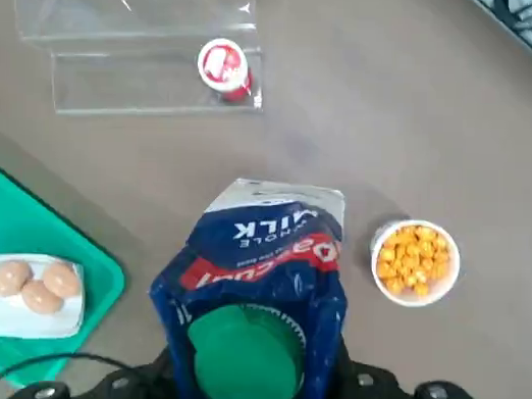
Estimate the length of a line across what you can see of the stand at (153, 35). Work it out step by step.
True size: about 34.0 cm
Edges: (19, 35), (258, 35)
Apparent size = 258 - 19 = 239 px
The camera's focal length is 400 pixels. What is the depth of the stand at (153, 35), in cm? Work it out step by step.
Distance = focal length * true size / apparent size = 400 * 34.0 / 239 = 56.9 cm
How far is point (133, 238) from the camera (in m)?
0.596
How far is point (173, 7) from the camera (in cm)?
54.7
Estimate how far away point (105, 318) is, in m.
0.615
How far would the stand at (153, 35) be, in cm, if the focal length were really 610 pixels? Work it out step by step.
Distance = focal length * true size / apparent size = 610 * 34.0 / 239 = 86.8 cm
